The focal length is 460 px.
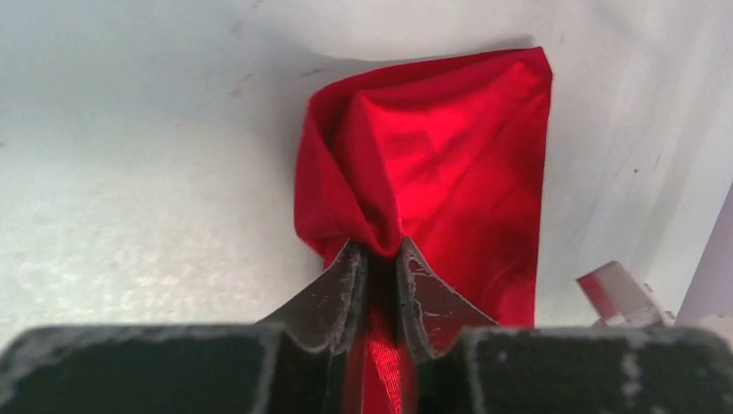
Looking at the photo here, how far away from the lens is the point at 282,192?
199 mm

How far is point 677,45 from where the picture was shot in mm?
381

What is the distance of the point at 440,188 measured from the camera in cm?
24.8

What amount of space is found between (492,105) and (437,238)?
0.264 feet

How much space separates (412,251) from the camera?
0.12m

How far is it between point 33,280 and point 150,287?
0.04 m

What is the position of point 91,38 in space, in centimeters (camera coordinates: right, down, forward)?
(-8.3, -5.1, 14.0)

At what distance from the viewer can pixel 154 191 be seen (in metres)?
0.17

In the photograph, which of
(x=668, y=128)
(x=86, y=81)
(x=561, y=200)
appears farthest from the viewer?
(x=668, y=128)

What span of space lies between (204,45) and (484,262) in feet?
0.69

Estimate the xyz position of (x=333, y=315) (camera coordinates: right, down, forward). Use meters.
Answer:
(-0.006, 0.019, 0.083)

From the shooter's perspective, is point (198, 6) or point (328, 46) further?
point (328, 46)

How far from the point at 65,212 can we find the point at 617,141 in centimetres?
38.6

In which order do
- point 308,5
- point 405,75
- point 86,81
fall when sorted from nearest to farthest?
point 86,81 < point 308,5 < point 405,75

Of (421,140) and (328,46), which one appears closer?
(328,46)

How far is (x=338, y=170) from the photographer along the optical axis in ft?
0.50

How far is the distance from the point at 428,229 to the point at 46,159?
0.572 feet

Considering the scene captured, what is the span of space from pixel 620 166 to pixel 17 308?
42.1 centimetres

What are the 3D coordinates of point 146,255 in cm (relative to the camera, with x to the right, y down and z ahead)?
(-8.1, 1.8, 17.3)

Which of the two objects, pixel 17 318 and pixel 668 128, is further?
pixel 668 128

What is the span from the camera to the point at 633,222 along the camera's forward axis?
0.45 metres

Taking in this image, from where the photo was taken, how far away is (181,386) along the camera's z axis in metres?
0.03

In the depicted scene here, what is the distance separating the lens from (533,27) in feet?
0.85
